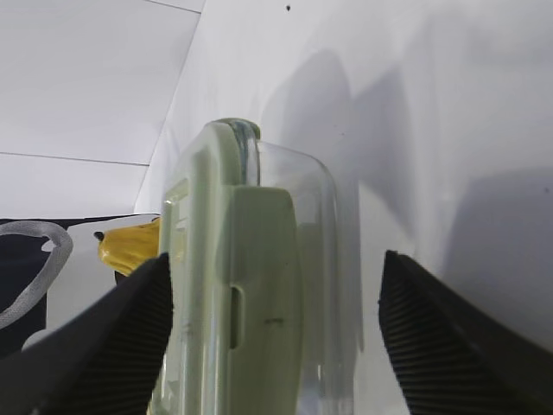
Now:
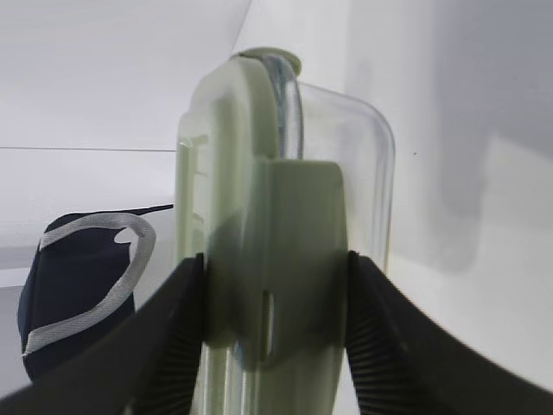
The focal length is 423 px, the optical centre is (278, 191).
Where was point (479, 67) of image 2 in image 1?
[315, 113]
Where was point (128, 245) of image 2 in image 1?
[49, 253]
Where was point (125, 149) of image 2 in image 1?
[78, 158]
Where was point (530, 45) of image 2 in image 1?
[342, 98]
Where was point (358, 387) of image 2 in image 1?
on the gripper
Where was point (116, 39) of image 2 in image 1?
[62, 53]
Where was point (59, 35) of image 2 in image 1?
[5, 46]
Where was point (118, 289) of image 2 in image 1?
[26, 296]
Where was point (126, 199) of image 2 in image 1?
[82, 208]
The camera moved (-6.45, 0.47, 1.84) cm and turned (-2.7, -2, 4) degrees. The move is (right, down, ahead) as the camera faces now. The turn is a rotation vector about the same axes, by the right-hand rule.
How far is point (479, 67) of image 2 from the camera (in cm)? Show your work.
In image 1: (315, 113)
Lens distortion: small
Corrected for the turn = (315, 113) rotated by (2.7, 2, -4) degrees = (324, 89)
Parallax in x = 324 - 479 = -155 px
Pixels from centre = 324 - 278 = 46 px
Depth = (focal length * move right - pixels from centre * move ahead) / parallax = (423 * (-6.45) - 46 * 1.84) / (-155) = (-2728.35 - 84.64) / (-155) = -2812.99 / (-155) = 18.1 cm
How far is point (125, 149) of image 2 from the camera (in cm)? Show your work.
In image 1: (78, 158)
Lens distortion: small
Corrected for the turn = (78, 158) rotated by (2.7, 2, -4) degrees = (93, 152)
Parallax in x = 93 - 125 = -32 px
Pixels from centre = 93 - 278 = -185 px
Depth = (focal length * move right - pixels from centre * move ahead) / parallax = (423 * (-6.45) - (-185) * 1.84) / (-32) = (-2728.35 - (-340.4)) / (-32) = -2387.95 / (-32) = 74.6 cm
